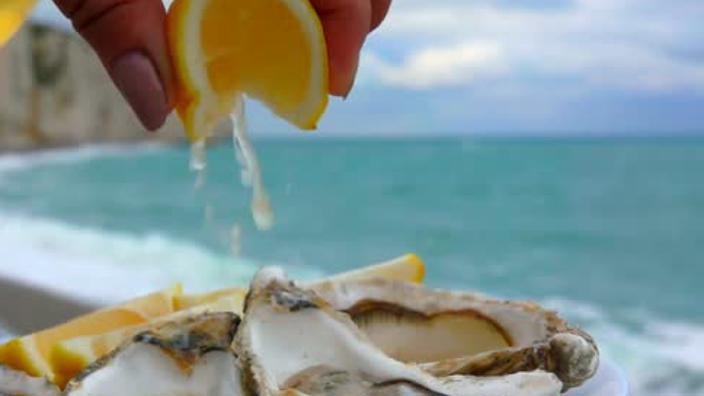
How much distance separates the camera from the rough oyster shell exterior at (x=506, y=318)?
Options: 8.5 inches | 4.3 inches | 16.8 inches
16.8 inches
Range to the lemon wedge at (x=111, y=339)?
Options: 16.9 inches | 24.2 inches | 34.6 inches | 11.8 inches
16.9 inches
